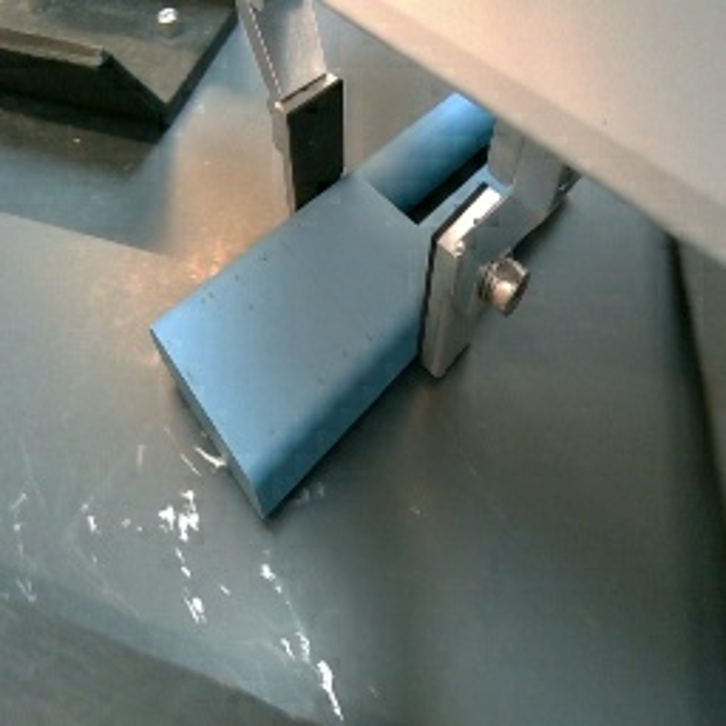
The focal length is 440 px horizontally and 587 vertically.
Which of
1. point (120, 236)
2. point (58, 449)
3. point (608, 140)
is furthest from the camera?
point (120, 236)

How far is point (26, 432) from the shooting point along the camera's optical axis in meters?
0.13

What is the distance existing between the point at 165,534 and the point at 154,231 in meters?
0.09

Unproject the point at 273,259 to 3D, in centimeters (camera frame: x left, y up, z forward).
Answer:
(2.5, 2.4, 13.7)

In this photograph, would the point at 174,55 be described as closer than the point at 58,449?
No

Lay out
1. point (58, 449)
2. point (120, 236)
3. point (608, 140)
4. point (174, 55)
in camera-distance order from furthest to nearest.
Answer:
point (174, 55) → point (120, 236) → point (58, 449) → point (608, 140)

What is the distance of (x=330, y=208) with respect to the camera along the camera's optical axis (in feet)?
0.48

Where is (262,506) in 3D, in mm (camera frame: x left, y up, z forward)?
(24, -28, 114)

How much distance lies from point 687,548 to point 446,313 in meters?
0.08

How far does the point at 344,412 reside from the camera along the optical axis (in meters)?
0.12

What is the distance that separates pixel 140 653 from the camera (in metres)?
0.10

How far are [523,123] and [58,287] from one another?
0.15 m

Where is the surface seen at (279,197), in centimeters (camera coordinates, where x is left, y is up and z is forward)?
(3.0, 4.9, 17.4)

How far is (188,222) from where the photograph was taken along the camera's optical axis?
168 mm

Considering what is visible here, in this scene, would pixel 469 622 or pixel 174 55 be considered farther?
pixel 174 55

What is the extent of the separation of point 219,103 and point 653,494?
20.3cm

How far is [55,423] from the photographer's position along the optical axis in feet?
0.42

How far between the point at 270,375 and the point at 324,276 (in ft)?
0.10

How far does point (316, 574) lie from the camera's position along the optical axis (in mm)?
111

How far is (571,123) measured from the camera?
6.4cm

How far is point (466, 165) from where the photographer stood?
7.26 inches

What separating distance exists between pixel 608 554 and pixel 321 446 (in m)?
0.08

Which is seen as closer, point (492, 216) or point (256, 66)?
point (492, 216)
